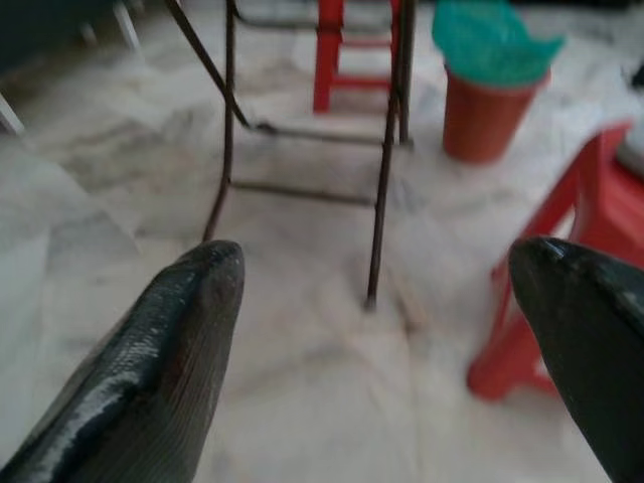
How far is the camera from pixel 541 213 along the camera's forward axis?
2.661 ft

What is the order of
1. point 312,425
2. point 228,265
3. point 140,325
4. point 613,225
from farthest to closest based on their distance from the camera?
point 312,425 → point 613,225 → point 228,265 → point 140,325

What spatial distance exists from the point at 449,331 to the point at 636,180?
50.5 cm

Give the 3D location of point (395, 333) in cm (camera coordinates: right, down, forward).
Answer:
(17.5, 22.4, 92.6)

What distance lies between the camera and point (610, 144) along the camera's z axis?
58.8cm

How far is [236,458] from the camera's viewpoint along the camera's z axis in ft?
2.519

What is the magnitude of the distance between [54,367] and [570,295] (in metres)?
1.075

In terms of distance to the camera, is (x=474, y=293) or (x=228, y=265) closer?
(x=228, y=265)

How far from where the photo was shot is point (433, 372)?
87.0cm

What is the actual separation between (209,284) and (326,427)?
82.1cm

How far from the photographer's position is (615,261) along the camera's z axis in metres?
0.073

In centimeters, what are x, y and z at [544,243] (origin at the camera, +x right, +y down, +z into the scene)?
(4.8, 0.2, 8.6)

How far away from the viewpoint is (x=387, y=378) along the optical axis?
86.2 cm

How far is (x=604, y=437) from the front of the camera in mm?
72

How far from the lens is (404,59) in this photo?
0.831 m

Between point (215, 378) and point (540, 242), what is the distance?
0.240 ft
